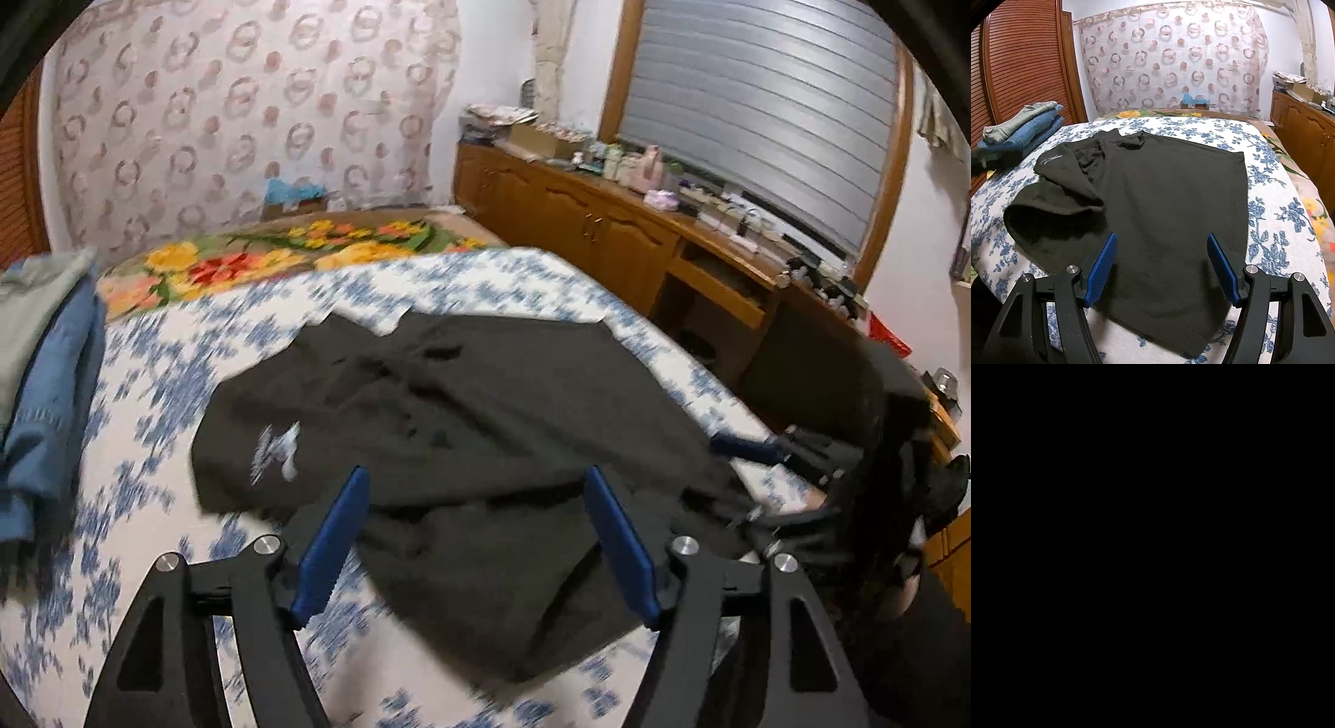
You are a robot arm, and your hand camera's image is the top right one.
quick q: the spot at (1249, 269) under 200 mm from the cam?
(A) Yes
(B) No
A
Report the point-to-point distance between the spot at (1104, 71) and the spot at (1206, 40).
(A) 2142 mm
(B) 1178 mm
B
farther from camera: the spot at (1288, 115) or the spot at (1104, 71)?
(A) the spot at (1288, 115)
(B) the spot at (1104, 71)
B
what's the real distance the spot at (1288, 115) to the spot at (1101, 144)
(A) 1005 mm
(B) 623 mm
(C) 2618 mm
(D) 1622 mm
D
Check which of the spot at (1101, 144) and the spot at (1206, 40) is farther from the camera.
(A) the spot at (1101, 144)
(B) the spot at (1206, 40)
B
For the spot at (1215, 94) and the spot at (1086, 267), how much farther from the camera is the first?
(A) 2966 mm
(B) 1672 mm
B
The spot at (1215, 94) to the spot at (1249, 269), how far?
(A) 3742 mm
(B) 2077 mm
B
